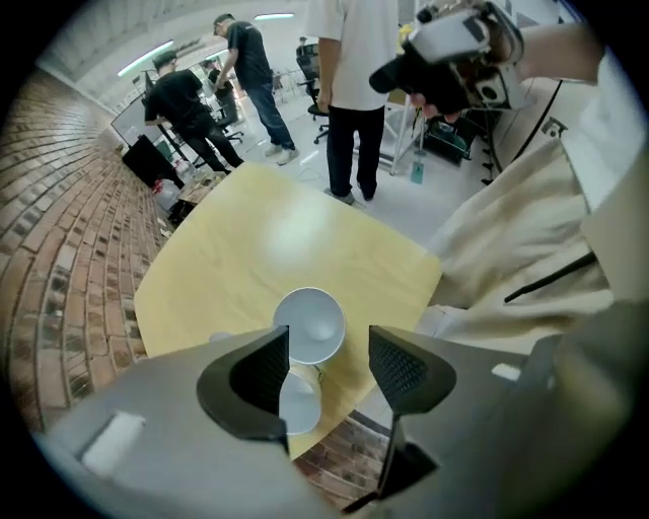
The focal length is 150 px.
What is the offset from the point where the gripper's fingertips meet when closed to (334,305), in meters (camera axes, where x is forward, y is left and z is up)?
(0.036, 0.001, 0.002)

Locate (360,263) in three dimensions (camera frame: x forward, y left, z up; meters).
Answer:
(0.249, -0.055, -0.016)

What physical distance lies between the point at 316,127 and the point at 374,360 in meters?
2.676

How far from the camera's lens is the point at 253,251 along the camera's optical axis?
280 millimetres

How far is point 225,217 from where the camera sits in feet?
1.079

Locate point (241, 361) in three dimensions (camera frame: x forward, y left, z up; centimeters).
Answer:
(5.0, 3.5, -4.4)

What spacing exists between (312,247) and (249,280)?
129mm

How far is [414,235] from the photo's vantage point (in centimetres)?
107.4

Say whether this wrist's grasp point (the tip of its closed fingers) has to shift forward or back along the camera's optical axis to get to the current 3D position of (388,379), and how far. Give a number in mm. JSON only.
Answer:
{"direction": "back", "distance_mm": 44}

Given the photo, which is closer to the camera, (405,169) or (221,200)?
(221,200)

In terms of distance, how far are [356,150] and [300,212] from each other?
1.525 metres

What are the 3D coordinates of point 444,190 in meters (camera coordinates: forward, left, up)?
(1.222, -1.150, 0.624)

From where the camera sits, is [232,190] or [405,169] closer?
[232,190]

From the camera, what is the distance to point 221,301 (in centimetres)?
24.7

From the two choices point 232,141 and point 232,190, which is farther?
point 232,141

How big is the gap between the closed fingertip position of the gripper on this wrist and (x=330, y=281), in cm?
13.3

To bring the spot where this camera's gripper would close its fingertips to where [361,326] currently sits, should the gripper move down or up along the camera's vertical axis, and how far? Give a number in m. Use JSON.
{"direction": "down", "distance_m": 0.055}

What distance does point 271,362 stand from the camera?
0.069m

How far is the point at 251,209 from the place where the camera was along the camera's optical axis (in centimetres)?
32.5

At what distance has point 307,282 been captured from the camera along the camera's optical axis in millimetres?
246

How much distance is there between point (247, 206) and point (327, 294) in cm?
30.6

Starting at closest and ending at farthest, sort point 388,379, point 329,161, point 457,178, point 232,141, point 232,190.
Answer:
point 388,379
point 232,190
point 329,161
point 457,178
point 232,141

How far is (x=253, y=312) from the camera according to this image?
23.4 centimetres

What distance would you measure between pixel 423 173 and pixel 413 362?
1.809 meters

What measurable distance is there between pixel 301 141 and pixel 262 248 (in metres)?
2.116

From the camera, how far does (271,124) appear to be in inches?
46.05

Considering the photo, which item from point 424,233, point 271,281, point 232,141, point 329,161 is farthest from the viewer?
point 232,141
